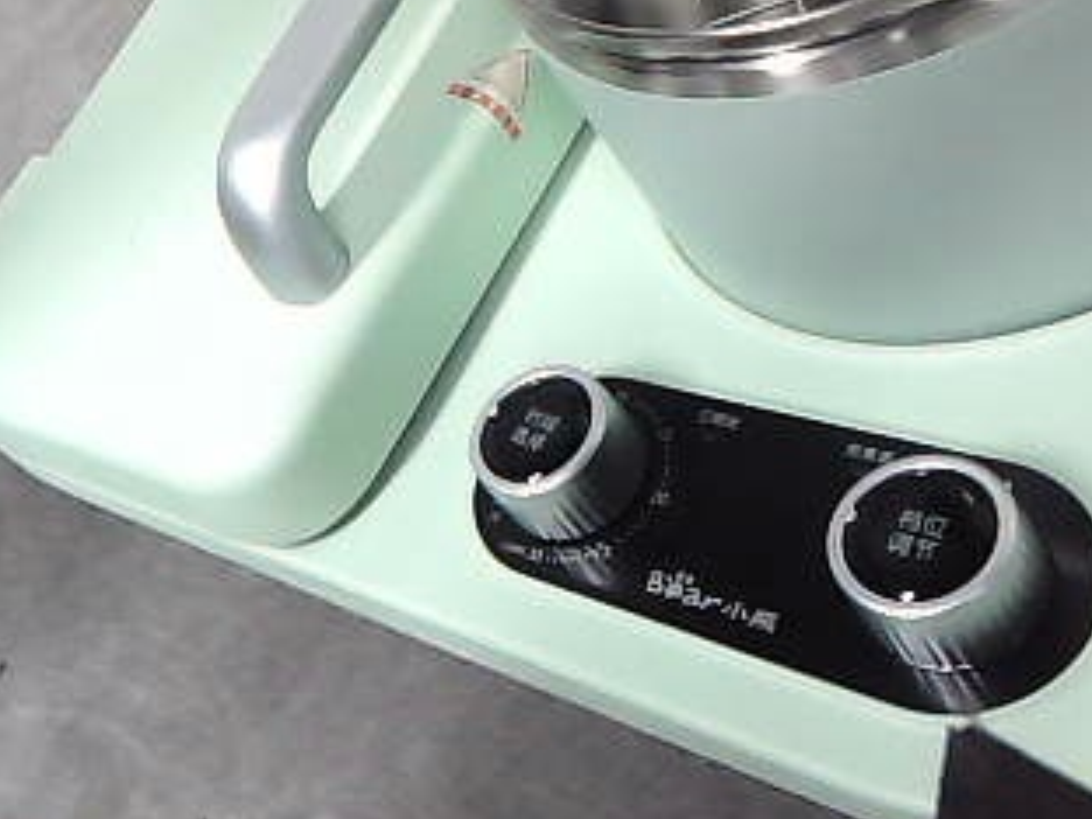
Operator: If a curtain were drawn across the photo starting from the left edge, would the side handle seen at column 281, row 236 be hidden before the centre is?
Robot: Yes
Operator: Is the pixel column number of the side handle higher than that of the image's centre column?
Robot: No
